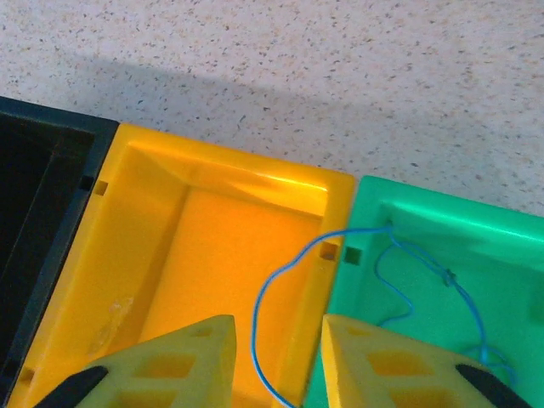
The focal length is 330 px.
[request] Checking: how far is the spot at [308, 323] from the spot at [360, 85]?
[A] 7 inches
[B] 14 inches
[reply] A
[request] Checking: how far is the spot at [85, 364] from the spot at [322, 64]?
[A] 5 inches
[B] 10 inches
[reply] B
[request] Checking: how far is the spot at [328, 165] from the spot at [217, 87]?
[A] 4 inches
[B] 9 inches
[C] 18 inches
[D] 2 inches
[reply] A
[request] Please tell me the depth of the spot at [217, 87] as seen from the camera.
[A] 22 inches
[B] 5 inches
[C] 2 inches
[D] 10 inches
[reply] D
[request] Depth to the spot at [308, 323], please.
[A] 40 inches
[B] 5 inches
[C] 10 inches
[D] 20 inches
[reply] B
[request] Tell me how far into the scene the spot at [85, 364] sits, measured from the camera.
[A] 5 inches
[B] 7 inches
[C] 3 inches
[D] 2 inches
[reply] B
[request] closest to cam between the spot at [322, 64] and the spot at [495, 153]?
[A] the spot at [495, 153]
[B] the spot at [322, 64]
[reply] A
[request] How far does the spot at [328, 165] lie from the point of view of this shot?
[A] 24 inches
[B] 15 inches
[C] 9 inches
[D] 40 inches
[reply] C
